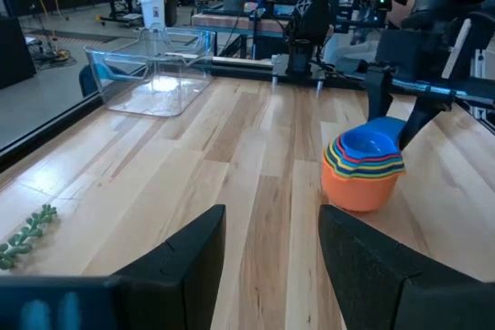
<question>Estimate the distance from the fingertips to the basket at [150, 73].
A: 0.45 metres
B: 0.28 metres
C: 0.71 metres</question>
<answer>A</answer>
